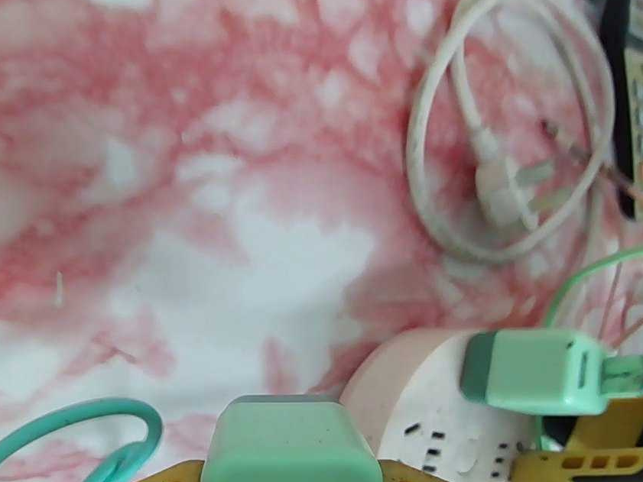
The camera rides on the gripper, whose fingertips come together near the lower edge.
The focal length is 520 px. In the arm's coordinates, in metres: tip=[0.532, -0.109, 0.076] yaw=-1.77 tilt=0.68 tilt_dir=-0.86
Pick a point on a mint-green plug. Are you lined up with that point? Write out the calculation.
Mint-green plug: at (279, 439)
Going straight down, the gripper lands at: (161, 386)
Gap right in the picture: about -0.007 m (measured in the arm's xy plane; from this camera angle, the point appears right of the landing spot)
Gap up in the picture: about 0.014 m (measured in the arm's xy plane; from this camera angle, the point appears below the landing spot)
Picture right, in the arm's axes = (cos(yaw), sin(yaw)) = (cos(-1.77), sin(-1.77)) = (-0.198, -0.980)
Picture up, in the arm's axes = (-sin(yaw), cos(yaw)) = (0.980, -0.198)
Move = gap right * picture right + gap up * picture up = -0.007 * (-0.198, -0.980) + 0.014 * (0.980, -0.198) = (0.015, 0.004) m
Goal = tip + move = (0.532, -0.109) + (0.015, 0.004) = (0.547, -0.105) m
Length of the move = sqrt(0.015^2 + 0.004^2) = 0.016 m
Lined up (within 0.02 m)? 0.016 < 0.02, so yes
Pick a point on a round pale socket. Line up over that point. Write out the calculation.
Round pale socket: at (424, 405)
Going straight down, the gripper lands at: (161, 386)
Gap right in the picture: about 0.082 m
Gap up in the picture: about -0.011 m
Picture right, in the arm's axes = (cos(yaw), sin(yaw)) = (cos(-1.77), sin(-1.77)) = (-0.198, -0.980)
Picture up, in the arm's axes = (-sin(yaw), cos(yaw)) = (0.980, -0.198)
Move = gap right * picture right + gap up * picture up = 0.082 * (-0.198, -0.980) + (-0.011) * (0.980, -0.198) = (-0.027, -0.078) m
Goal = tip + move = (0.532, -0.109) + (-0.027, -0.078) = (0.505, -0.187) m
Length of the move = sqrt((-0.027)^2 + (-0.078)^2) = 0.083 m
Lined up before the move (within 0.02 m)? 0.083 >= 0.02, so no
